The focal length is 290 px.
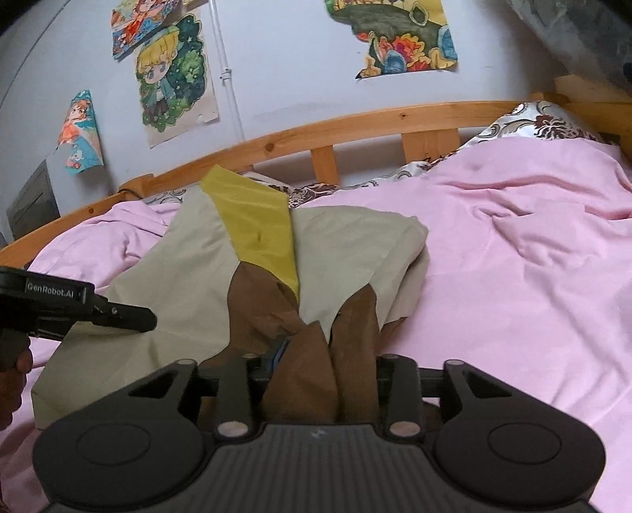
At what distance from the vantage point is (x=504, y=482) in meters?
0.034

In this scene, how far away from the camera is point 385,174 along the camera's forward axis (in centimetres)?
55.6

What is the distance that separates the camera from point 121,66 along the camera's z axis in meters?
0.559

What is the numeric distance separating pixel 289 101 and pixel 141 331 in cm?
58.3

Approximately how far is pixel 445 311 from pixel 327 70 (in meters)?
0.560

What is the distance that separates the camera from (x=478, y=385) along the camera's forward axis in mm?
74

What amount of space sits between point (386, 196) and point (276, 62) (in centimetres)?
41.8

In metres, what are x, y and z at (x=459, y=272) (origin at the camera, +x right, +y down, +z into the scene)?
(0.131, -0.003, 0.256)

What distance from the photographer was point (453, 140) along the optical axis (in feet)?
1.552

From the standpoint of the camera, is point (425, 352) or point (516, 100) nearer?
point (425, 352)

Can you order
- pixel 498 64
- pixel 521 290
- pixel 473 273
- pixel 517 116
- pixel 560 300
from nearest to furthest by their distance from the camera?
pixel 560 300 < pixel 521 290 < pixel 473 273 < pixel 517 116 < pixel 498 64

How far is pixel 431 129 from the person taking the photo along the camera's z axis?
1.556ft

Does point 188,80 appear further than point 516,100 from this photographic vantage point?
Yes

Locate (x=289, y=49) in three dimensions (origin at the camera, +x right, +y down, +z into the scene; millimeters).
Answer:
(-68, -499, 505)

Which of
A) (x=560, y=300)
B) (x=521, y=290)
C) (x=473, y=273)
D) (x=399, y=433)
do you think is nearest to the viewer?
(x=399, y=433)

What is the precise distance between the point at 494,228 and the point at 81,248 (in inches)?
23.17

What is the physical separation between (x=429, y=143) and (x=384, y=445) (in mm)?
555

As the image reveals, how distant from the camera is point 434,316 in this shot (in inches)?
8.65

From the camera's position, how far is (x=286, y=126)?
0.593m

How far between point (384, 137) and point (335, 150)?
10.2 cm

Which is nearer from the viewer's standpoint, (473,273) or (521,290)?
(521,290)

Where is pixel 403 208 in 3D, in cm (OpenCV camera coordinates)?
(10.7, -8.6, 36.0)

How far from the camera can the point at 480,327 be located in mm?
190
